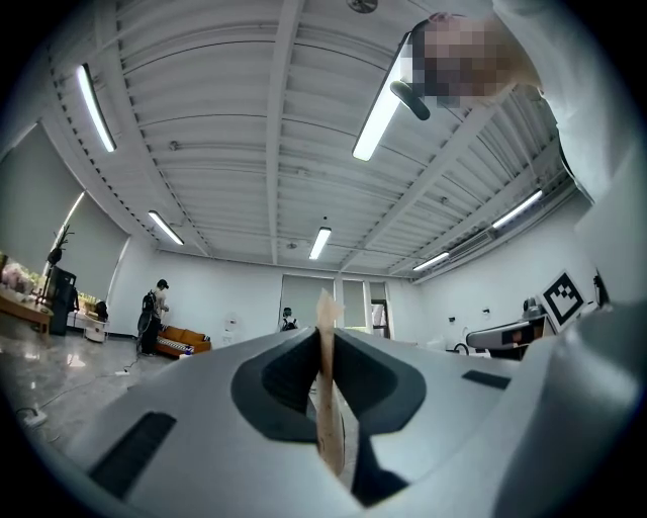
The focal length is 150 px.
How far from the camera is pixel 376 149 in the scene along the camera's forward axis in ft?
4.894

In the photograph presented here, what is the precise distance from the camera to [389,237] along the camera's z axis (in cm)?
317.5

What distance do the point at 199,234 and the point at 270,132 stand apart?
3040mm

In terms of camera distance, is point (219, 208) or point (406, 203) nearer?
point (406, 203)

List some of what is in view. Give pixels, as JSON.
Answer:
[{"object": "ceiling", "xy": [234, 121]}, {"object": "thin tan strip", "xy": [329, 405]}]

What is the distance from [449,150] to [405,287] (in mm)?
4722

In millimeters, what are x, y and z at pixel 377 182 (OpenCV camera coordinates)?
(748, -1019, 1927)

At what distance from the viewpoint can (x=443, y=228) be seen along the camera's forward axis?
2.792m

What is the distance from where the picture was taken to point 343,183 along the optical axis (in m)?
1.966

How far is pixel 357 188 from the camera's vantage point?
2037 mm

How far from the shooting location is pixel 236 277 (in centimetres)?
375.4

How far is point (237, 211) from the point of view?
241.6cm

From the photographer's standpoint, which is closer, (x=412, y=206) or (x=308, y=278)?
(x=412, y=206)

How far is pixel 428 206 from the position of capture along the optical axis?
7.478 feet

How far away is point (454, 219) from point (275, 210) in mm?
3402

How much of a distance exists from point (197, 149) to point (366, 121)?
1.924m

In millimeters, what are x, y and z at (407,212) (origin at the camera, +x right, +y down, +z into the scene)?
(1502, -769, 2459)

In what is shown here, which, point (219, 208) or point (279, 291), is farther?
point (279, 291)
